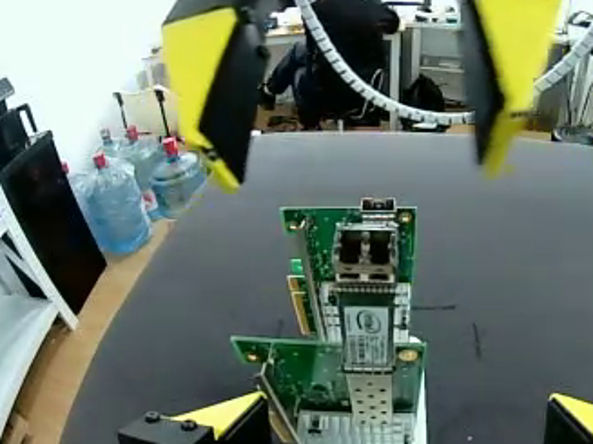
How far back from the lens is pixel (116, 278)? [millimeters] 1654 mm
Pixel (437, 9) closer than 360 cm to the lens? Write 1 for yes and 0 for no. 1
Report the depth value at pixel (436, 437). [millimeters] 210 mm
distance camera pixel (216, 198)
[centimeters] 51.1 cm
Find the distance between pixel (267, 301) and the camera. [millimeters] 344 mm
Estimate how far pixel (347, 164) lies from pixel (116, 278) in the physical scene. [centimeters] 149.2 cm
